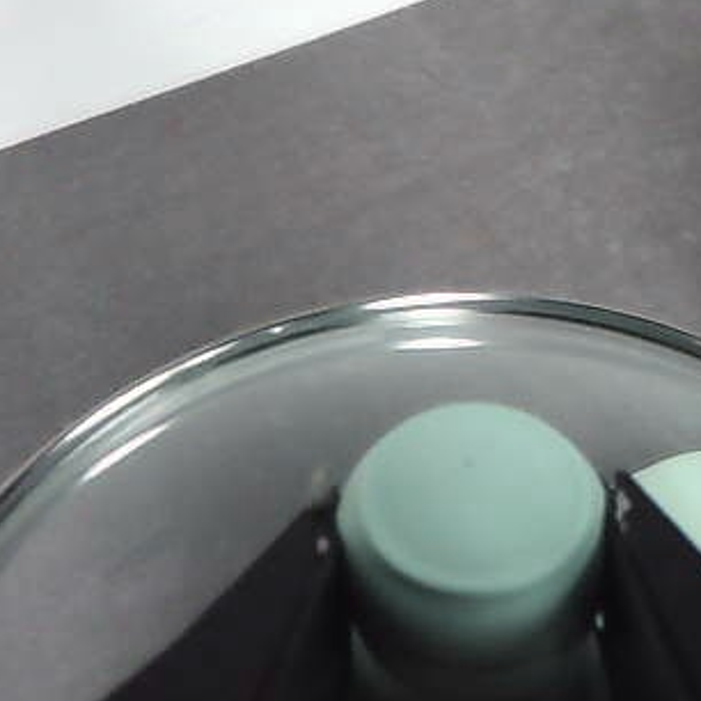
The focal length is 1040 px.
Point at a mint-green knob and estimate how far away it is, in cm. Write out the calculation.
Location: (470, 512)
Opposite edges: (471, 404), (471, 665)
Apparent size = 665 − 404 = 261 px
Actual size ≈ 2.8 cm
Distance from the camera = focal length × actual size ÷ apparent size = 1040 × 2.8 ÷ 261 = 11.2 cm
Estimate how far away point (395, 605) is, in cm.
10.3
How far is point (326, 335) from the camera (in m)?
0.182
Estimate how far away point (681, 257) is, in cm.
49.7
